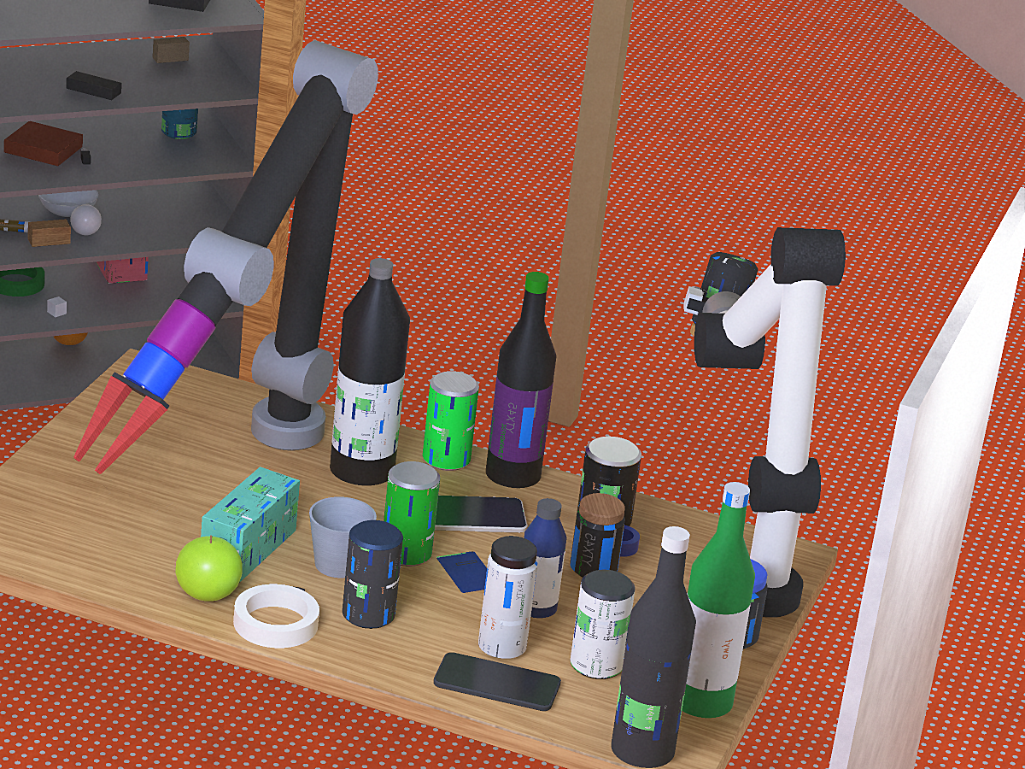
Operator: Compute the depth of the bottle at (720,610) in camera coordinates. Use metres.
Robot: Around 3.49 m.
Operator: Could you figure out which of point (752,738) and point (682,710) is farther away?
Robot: Point (752,738).
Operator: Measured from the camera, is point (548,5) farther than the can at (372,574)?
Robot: Yes.
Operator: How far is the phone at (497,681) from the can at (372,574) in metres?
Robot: Around 0.20 m.
